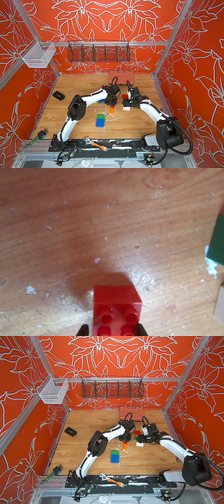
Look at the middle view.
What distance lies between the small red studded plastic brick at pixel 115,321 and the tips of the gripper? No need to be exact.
The small red studded plastic brick at pixel 115,321 is 0.01 m away.
